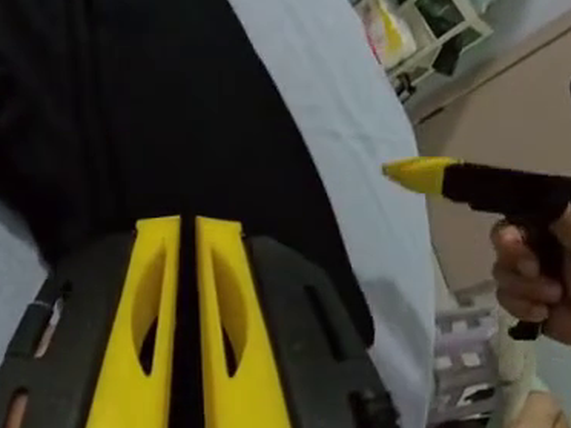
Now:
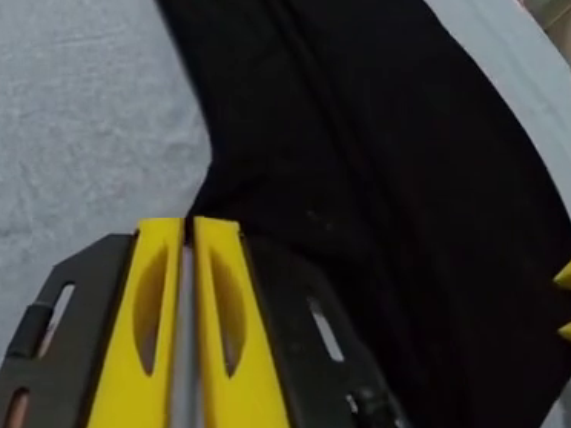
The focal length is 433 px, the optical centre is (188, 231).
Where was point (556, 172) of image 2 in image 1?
[349, 193]
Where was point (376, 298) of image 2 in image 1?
[62, 229]
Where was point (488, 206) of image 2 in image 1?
[229, 189]
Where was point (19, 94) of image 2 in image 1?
out of view
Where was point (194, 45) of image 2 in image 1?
out of view
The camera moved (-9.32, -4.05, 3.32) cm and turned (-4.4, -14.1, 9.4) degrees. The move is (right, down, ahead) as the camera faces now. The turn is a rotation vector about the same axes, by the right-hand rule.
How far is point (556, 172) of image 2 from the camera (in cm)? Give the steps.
Match in image 1: (349, 193)
Lens distortion: too large to triangulate
Depth by eye ≈ 28.8 cm
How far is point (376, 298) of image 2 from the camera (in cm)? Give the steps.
Match in image 1: (62, 229)
Lens distortion: too large to triangulate
Depth by eye ≈ 18.0 cm
